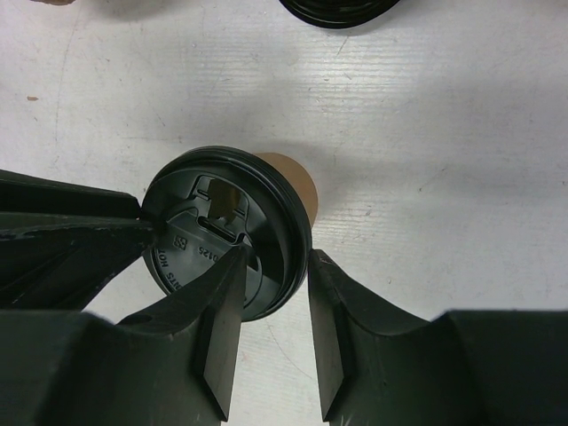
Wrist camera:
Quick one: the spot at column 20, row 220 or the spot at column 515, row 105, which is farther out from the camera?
the spot at column 515, row 105
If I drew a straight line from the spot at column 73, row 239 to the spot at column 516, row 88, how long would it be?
22.9 centimeters
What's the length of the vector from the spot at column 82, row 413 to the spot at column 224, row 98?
Approximately 23.3 centimeters.
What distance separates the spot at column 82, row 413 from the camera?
3.3 centimeters.
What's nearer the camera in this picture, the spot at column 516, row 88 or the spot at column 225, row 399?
The spot at column 225, row 399 is nearer.
